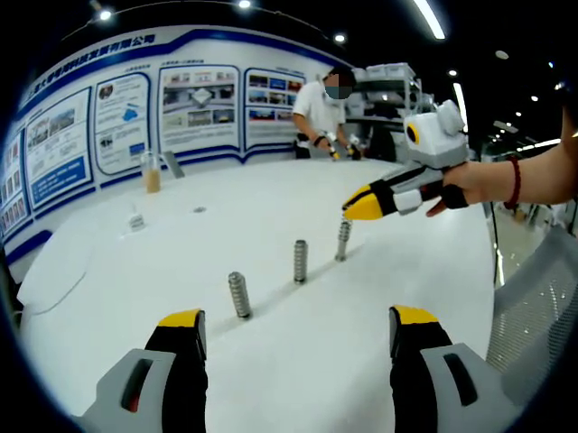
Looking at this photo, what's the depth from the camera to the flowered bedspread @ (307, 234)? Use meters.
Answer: Not found
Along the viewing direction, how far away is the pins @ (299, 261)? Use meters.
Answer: 0.217 metres
